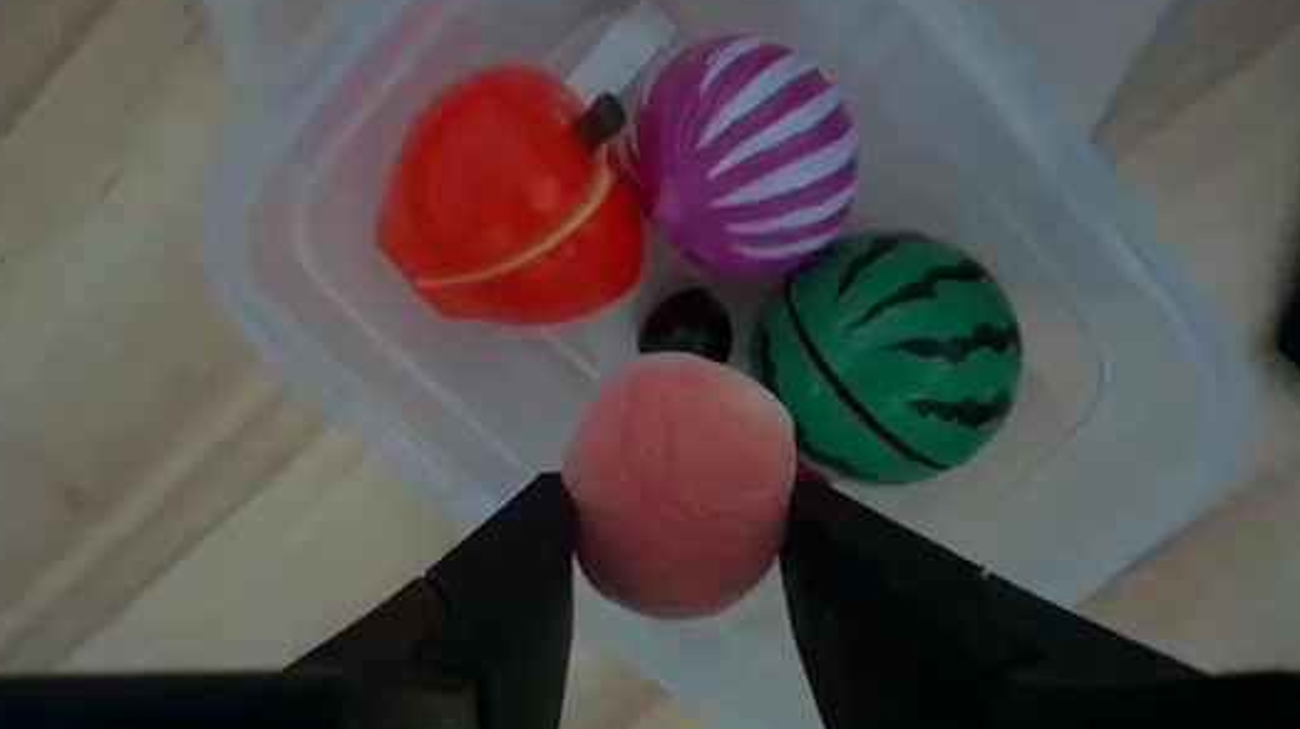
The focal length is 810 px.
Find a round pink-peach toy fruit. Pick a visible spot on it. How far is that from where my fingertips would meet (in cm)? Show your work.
Where the fingertips would meet: at (681, 520), depth ~ 11.0 cm
Round pink-peach toy fruit: at (678, 482), depth ~ 9.7 cm
Ahead = object depth - fingertip depth = 9.7 - 11.0 = -1.3 cm
Right of the fingertips ~ -0.1 cm
Down from the fingertips ~ -0.7 cm
Distance = sqrt(ahead**2 + right**2 + down**2) = sqrt((-1.3)**2 + (-0.1)**2 + (-0.7)**2) = 1.5 cm
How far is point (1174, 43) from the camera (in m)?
0.208
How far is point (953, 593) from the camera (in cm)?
7.0
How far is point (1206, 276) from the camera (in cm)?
22.9
